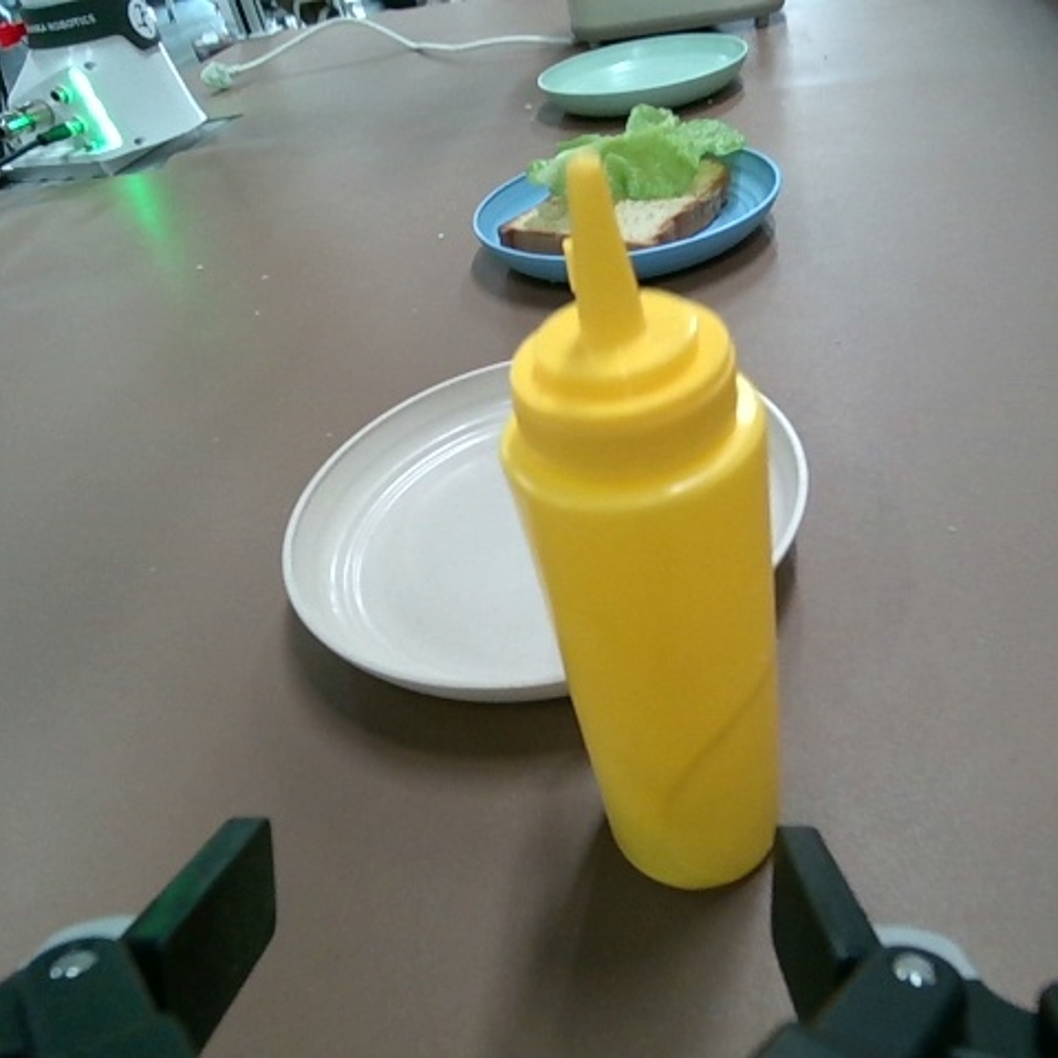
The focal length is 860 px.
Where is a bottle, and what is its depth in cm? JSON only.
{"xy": [633, 450], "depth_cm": 13.3}
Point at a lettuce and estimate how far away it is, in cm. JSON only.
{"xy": [653, 159], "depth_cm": 54.2}
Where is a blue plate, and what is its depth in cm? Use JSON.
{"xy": [754, 181], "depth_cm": 55.1}
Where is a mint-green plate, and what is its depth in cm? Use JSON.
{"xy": [706, 60], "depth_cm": 80.9}
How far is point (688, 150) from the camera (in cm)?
53.7
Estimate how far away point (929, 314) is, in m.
0.426
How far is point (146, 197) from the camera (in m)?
0.814
